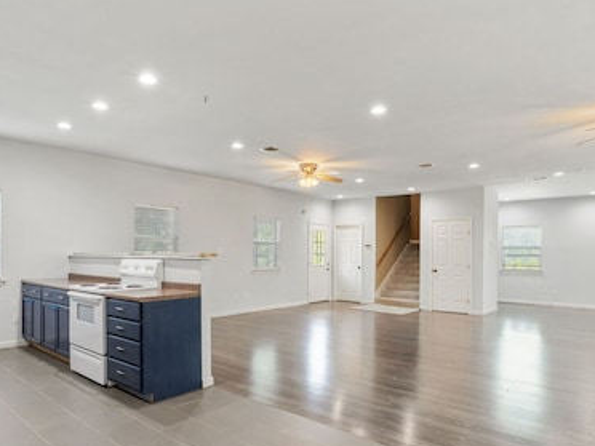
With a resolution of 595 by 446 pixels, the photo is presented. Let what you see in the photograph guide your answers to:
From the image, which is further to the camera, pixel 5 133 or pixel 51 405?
pixel 5 133

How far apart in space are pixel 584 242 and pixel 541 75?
854 cm

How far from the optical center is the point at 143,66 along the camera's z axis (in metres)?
3.22

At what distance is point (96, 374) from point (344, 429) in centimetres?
239

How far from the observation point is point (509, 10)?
8.58 feet

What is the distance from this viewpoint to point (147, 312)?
3.41 metres

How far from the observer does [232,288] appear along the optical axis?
8238mm

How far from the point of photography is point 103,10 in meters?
2.48

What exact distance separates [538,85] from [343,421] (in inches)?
127

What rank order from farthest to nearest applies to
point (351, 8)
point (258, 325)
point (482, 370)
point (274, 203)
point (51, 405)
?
point (274, 203) > point (258, 325) > point (482, 370) > point (51, 405) > point (351, 8)

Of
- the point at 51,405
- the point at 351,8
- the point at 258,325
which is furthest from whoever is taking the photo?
the point at 258,325

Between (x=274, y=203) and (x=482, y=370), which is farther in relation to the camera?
(x=274, y=203)

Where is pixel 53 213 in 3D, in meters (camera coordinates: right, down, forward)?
(-3.43, -0.12, 5.49)

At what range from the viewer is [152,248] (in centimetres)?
685

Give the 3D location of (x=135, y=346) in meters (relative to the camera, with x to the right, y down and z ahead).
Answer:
(-1.44, 1.09, 3.44)

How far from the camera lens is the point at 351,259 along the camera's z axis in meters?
10.8

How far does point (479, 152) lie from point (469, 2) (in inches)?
152

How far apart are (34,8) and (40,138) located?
320cm

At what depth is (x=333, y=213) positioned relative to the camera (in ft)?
36.8

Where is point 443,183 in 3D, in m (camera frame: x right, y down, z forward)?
(2.93, -0.78, 8.72)

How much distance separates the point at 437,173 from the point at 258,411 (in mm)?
5702

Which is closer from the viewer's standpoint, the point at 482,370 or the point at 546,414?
the point at 546,414

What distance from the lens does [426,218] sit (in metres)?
9.83
